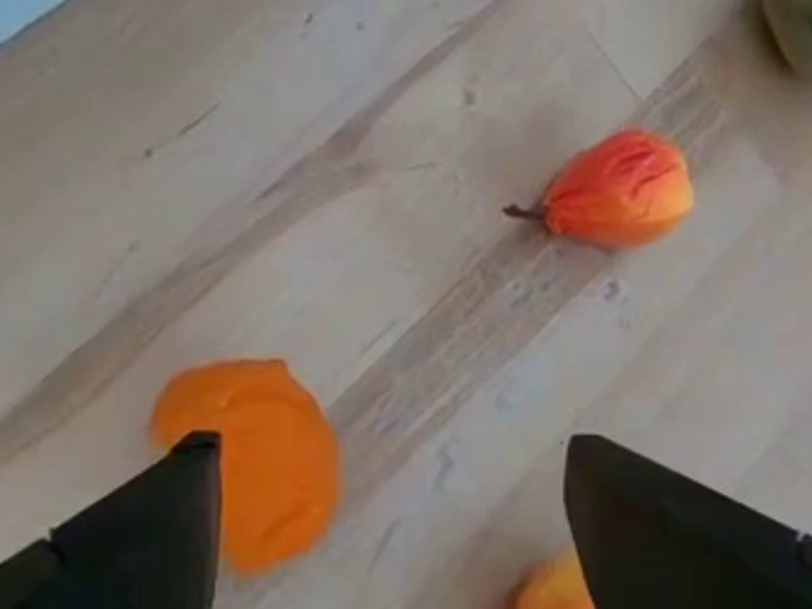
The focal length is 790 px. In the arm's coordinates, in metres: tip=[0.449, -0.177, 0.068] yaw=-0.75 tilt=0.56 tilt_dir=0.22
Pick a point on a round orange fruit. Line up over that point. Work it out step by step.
Round orange fruit: at (247, 465)
Where the gripper would land: (310, 451)
Error right in the image ≈ -0.012 m
Error up in the image ≈ -0.002 m
Image right, in the arm's axes = (cos(yaw), sin(yaw)) = (cos(-0.75), sin(-0.75)) = (0.732, -0.682)
Image up, in the arm's axes = (-sin(yaw), cos(yaw)) = (0.682, 0.732)
Move = error right * image right + error up * image up = -0.012 * (0.732, -0.682) + (-0.002) * (0.682, 0.732) = (-0.010, 0.007) m
Target = tip + move = (0.449, -0.177) + (-0.010, 0.007) = (0.439, -0.170) m
Length of the move = sqrt((-0.010)^2 + 0.007^2) = 0.012 m
Lined up already (within 0.02 m)? 0.012 < 0.02, so yes
